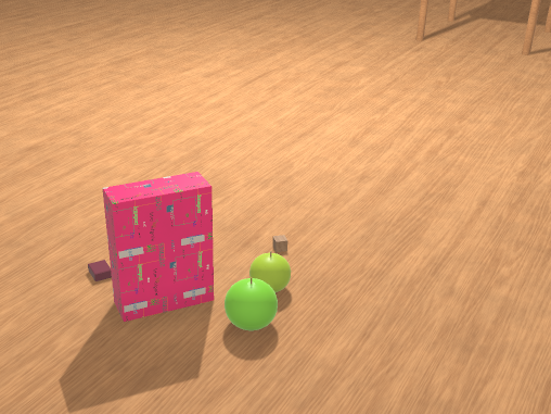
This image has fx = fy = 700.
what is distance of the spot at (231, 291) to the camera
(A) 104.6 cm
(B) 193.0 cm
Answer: A
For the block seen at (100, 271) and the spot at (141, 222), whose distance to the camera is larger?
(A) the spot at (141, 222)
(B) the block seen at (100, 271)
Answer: B
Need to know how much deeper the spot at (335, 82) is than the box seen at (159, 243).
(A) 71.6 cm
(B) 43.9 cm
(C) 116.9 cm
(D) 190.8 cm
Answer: C
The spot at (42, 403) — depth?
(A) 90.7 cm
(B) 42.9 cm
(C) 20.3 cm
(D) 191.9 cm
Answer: A
